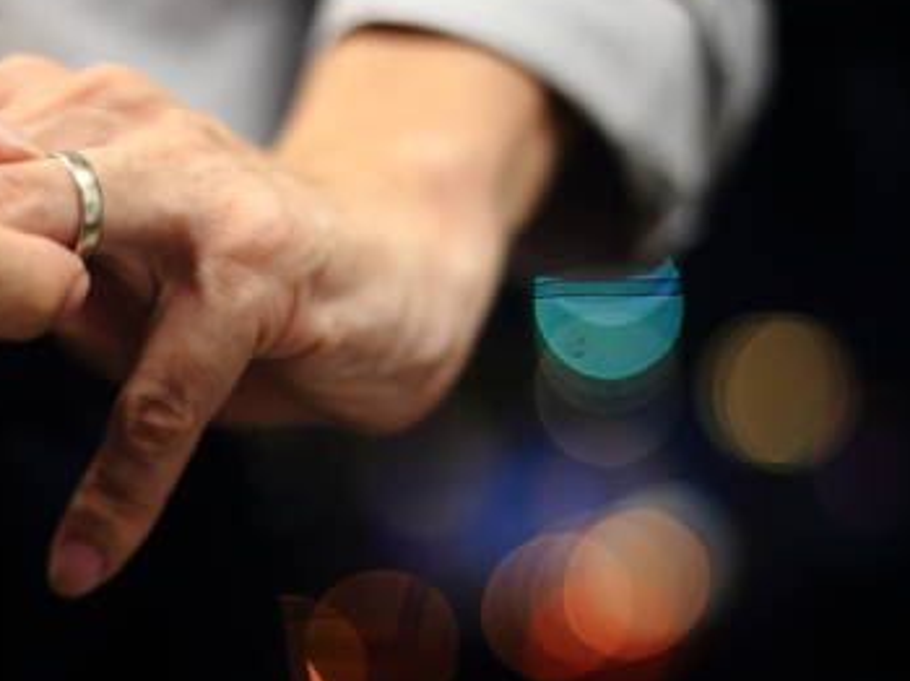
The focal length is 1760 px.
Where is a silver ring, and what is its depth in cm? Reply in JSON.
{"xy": [87, 201], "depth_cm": 33.8}
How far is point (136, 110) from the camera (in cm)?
37.3
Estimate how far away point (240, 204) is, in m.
0.364
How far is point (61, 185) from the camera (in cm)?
33.3
